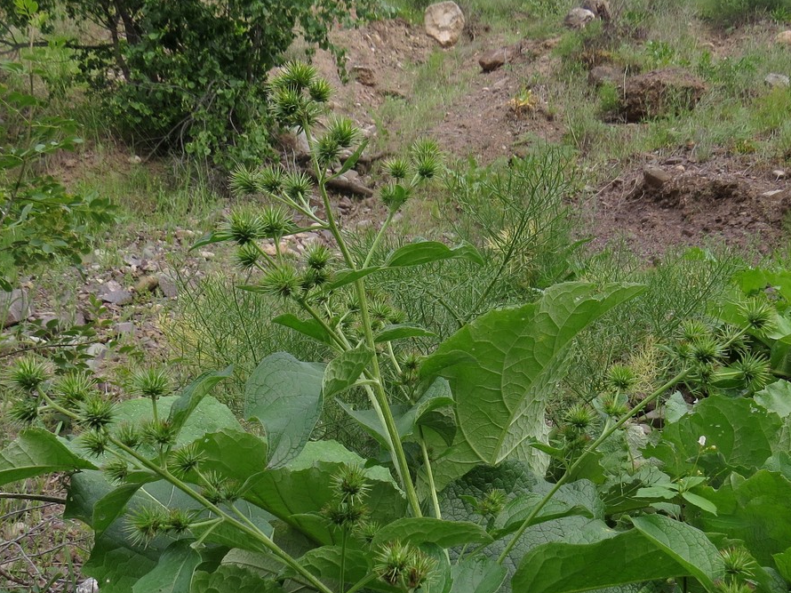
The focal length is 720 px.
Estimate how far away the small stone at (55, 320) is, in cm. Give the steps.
Edges: (36, 318), (85, 316)
Physical span: about 27.7 cm
Span in the image = sqrt((85 - 36)^2 + (318 - 316)^2) = 49 px
Distance from the camera = focal length * physical span / span in the image = 720 * 27.7 / 49 = 407.0 cm
